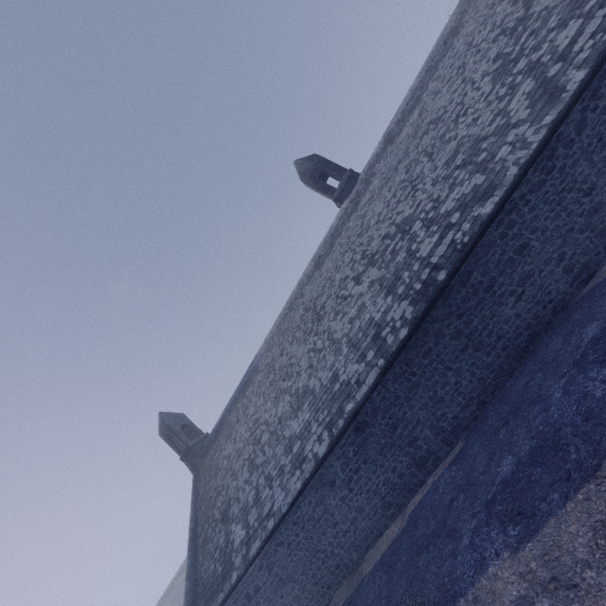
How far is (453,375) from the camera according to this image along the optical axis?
29.0 feet

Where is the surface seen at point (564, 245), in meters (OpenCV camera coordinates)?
(6.75, -1.48, 7.81)

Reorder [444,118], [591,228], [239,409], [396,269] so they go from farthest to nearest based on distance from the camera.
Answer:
[239,409]
[444,118]
[396,269]
[591,228]

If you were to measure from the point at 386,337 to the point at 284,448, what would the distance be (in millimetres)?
6345

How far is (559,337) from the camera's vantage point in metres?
7.33

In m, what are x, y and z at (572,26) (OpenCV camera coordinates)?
(7.40, -7.61, 8.32)

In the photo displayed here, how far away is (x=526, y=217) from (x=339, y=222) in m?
9.32

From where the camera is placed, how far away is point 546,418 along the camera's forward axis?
584 centimetres

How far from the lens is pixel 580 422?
4.98 metres

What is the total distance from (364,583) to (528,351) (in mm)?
8042

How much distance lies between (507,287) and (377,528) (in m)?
8.47

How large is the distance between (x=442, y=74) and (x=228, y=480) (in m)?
21.5

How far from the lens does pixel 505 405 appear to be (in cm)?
767

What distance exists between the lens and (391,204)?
12.7 m

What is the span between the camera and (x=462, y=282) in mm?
8672

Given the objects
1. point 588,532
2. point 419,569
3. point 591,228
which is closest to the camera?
point 588,532

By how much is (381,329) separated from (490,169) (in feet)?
18.7

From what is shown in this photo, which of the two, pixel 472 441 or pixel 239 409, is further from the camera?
pixel 239 409

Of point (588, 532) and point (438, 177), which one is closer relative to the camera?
point (588, 532)

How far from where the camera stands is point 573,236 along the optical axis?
7742 mm

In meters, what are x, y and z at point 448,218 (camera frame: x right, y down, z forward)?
(4.54, -2.65, 9.47)

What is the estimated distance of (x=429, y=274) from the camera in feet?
30.4

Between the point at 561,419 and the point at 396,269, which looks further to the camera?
the point at 396,269
